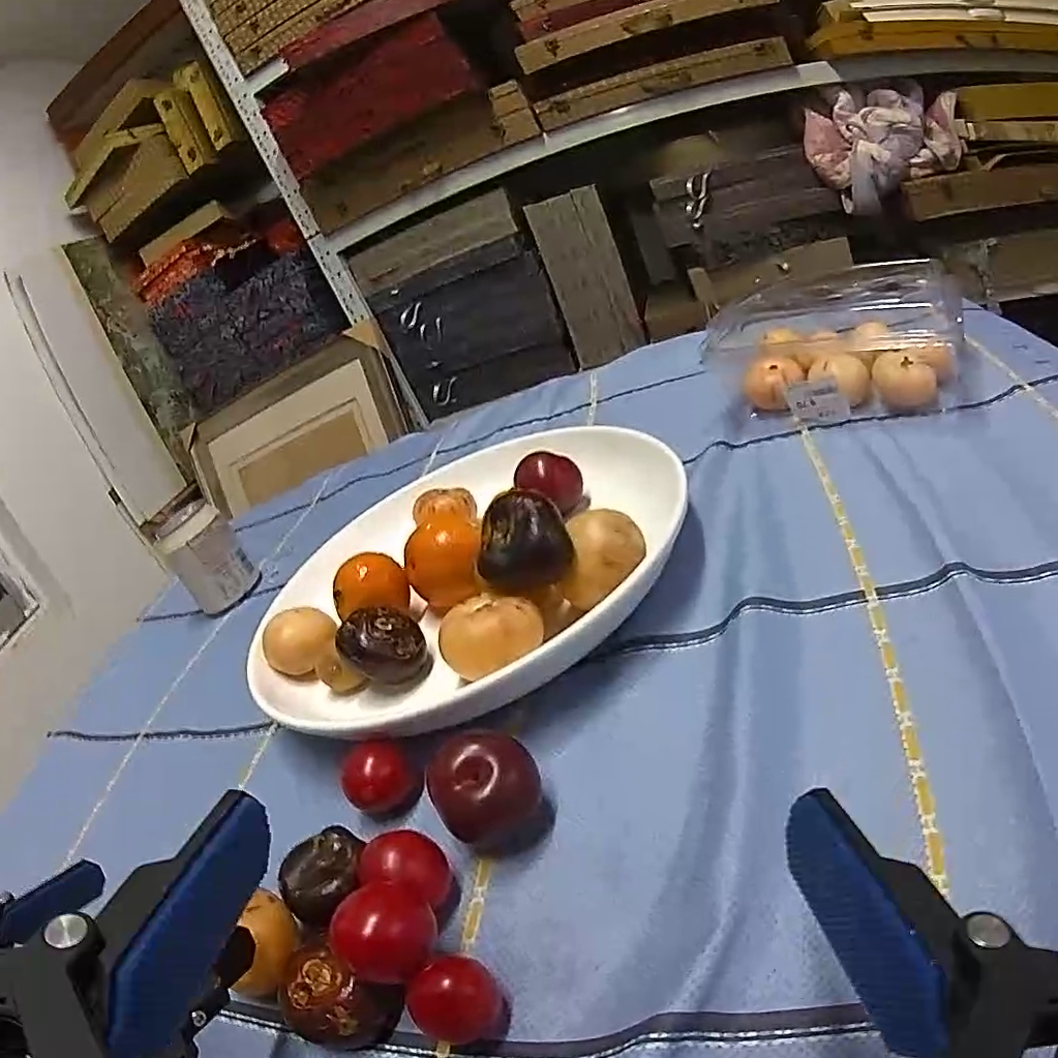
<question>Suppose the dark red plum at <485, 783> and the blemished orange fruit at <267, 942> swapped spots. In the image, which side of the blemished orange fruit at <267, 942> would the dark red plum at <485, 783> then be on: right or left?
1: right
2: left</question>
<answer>2</answer>
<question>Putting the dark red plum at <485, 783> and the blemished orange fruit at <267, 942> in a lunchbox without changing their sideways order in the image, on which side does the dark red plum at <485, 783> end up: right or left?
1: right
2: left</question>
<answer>1</answer>
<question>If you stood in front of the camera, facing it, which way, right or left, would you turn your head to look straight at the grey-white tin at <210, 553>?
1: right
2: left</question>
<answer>1</answer>
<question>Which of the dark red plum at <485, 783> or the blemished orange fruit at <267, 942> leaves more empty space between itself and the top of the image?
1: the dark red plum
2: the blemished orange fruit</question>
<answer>2</answer>
